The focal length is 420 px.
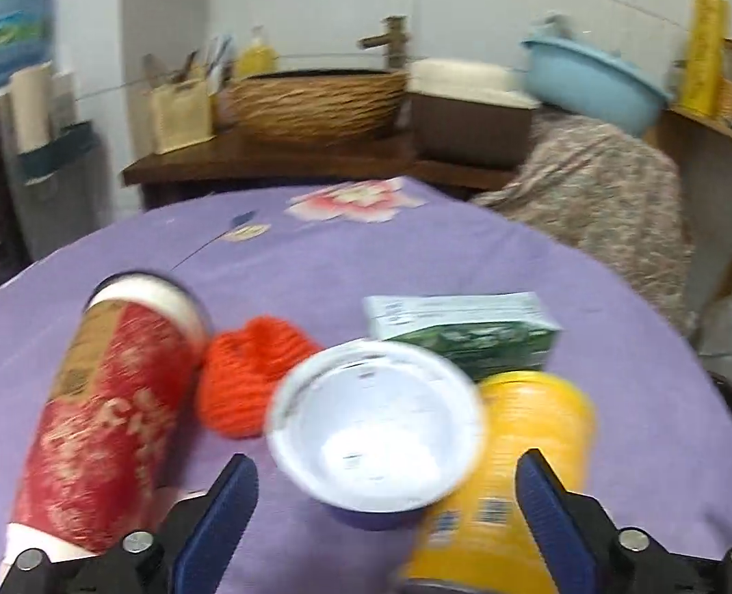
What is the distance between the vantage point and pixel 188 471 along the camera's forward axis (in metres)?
0.208

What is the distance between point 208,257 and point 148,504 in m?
0.248

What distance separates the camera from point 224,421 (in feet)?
0.702

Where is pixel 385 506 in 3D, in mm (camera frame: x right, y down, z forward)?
(7, 76, 141)

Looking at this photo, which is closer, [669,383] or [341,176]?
[669,383]

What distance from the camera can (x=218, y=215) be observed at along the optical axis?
1.474 feet

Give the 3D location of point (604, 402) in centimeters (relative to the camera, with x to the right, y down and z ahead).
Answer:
(16.6, 7.0, 25.2)

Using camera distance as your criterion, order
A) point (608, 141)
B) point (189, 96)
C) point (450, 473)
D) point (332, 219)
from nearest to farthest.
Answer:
point (450, 473) → point (332, 219) → point (608, 141) → point (189, 96)

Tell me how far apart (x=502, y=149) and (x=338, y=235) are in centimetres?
42.5

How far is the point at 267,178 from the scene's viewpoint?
30.08 inches

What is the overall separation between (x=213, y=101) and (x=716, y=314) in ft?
3.946

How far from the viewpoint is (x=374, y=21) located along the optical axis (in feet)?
3.105

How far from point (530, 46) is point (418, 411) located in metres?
0.878

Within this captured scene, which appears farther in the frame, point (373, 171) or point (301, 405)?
point (373, 171)

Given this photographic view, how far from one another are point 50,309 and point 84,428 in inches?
9.54

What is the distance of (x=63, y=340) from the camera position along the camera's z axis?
0.284 m

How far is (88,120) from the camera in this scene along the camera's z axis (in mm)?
749

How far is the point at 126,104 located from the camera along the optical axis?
736mm

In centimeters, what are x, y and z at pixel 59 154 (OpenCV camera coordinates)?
(-60.5, -30.2, 63.8)

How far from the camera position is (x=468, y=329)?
0.245m

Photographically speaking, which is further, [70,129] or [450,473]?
[70,129]

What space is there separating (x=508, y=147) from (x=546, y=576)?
0.688 metres

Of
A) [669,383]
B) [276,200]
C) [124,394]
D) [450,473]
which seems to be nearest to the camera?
[450,473]
